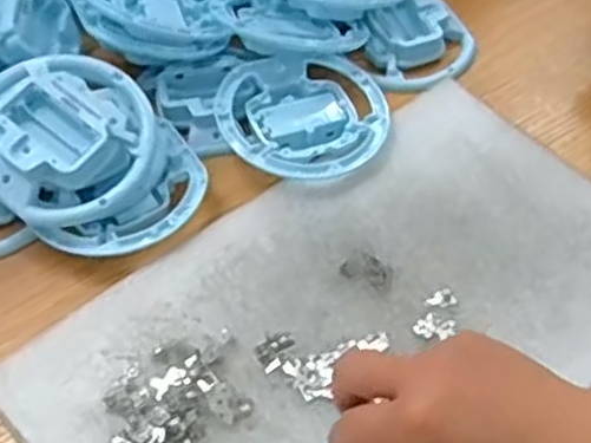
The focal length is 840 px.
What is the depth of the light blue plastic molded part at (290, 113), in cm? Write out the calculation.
Edge pixels: (213, 118), (391, 118)
True size ≈ 11.1 cm
Size in pixels = 391 - 213 = 178 px
Depth = focal length · true size / size in pixels = 840 · 11.1 / 178 = 52.4 cm
